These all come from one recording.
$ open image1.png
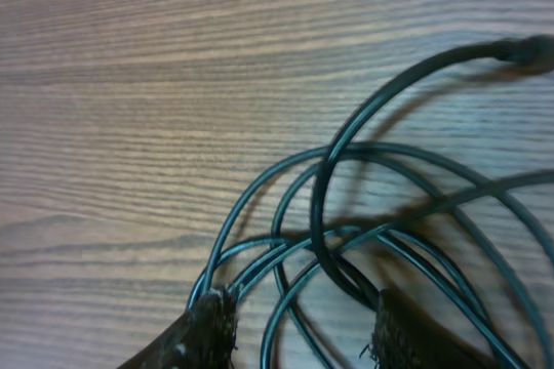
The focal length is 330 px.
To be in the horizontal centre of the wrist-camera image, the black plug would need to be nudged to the left.
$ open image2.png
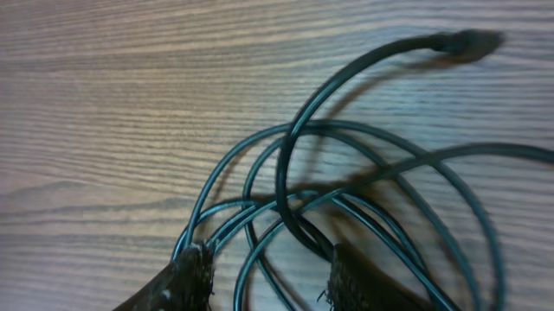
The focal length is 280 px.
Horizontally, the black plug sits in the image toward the right.
